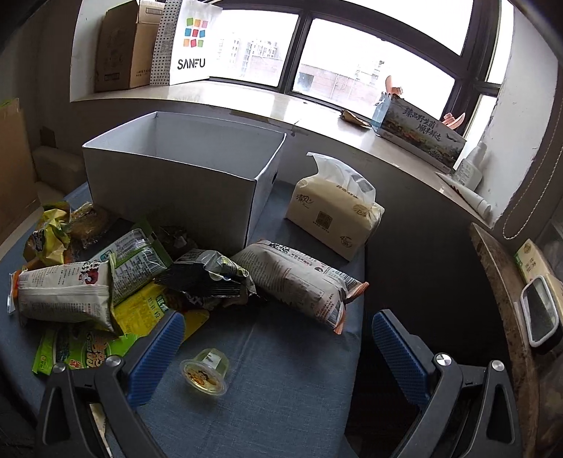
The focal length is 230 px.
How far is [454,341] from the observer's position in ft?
2.082

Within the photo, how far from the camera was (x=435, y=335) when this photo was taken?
64.7 centimetres

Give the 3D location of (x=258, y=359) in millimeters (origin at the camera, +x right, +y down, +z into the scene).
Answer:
(-24, 134, 205)

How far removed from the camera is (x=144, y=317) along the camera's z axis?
18.5cm

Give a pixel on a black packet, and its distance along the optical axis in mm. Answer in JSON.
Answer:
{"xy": [207, 276], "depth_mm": 193}

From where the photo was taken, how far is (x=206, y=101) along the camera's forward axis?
46.3 cm

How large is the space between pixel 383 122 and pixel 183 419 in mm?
819

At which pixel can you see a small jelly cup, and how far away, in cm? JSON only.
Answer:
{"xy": [205, 372], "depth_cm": 15.3}

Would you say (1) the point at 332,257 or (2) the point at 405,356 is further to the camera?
(1) the point at 332,257

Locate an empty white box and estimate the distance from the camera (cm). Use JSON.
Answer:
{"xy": [171, 185], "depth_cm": 24.5}

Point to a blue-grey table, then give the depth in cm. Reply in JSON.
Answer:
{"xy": [281, 397], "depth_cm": 17.7}

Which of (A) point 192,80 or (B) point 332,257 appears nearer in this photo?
(B) point 332,257

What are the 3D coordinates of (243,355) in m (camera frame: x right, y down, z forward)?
(-0.039, 0.129, 0.205)

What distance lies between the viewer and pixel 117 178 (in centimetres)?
24.9

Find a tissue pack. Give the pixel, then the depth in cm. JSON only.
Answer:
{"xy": [332, 214], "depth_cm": 33.2}

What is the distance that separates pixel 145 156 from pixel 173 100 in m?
0.338

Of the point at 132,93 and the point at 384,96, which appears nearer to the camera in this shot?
the point at 132,93

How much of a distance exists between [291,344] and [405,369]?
0.582 feet

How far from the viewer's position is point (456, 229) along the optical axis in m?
0.427

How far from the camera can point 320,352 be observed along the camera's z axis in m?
0.225

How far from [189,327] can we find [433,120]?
82.0cm

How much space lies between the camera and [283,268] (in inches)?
9.36

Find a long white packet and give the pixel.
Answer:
(64, 291)
